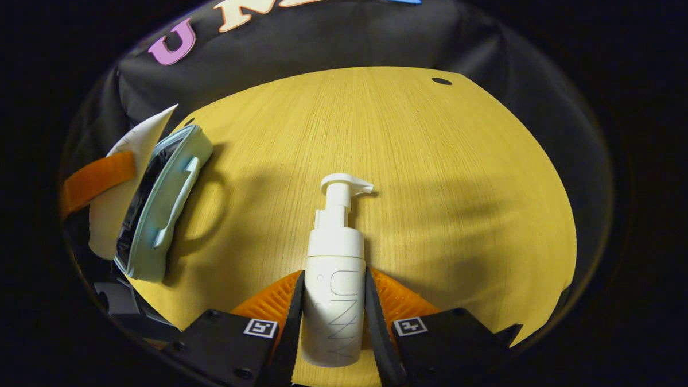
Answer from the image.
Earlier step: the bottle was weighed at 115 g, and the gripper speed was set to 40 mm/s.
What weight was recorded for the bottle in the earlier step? The bottle's recorded weight was 115 g.
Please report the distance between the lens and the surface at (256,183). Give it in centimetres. Close to 22.4 centimeters.
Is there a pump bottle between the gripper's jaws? Yes, there is.
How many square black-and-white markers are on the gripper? Two markers
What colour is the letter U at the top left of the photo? The letter U is pink-purple.
